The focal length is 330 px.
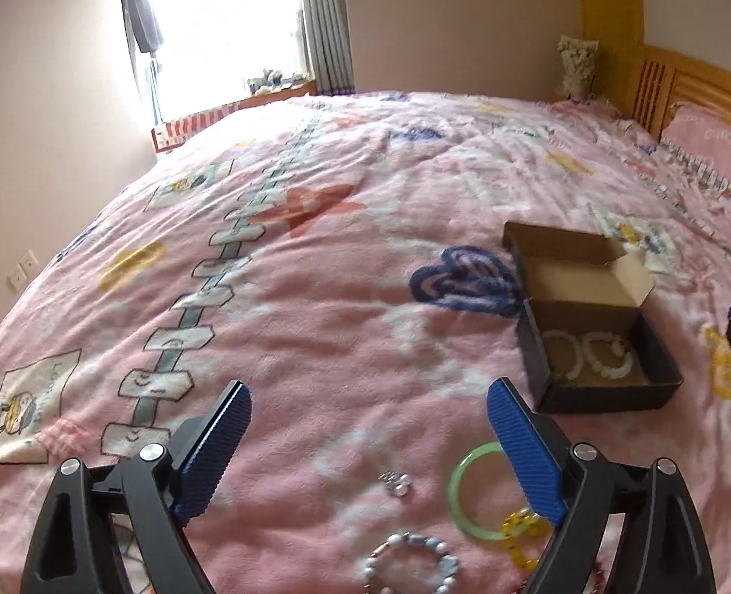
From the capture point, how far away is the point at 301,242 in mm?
402

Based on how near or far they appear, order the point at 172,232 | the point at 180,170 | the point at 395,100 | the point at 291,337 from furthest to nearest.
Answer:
1. the point at 395,100
2. the point at 180,170
3. the point at 172,232
4. the point at 291,337

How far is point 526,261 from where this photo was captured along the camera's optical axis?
336 millimetres

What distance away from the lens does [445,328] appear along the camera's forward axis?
0.297 m

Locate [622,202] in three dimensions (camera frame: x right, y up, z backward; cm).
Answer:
(49.2, 18.3, -46.5)

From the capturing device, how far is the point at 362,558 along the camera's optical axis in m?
0.158

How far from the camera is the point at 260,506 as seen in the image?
184mm

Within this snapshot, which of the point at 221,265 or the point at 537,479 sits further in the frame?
the point at 221,265

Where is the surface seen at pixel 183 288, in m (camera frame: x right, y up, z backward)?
(-0.222, 0.011, -0.357)

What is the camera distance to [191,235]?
0.440 m

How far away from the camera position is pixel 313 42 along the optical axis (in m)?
1.836

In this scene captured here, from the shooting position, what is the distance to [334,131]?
0.782 metres

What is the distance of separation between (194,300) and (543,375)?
355mm

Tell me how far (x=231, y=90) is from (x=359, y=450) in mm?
2895

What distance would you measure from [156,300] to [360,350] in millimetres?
262

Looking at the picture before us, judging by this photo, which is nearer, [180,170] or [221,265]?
[221,265]

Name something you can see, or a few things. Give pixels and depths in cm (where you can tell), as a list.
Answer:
- wide bed (370,254): 37.5 cm
- walls (50,95)
- orange wooden headboard (689,84)

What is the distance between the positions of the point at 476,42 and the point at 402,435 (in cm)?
205.3
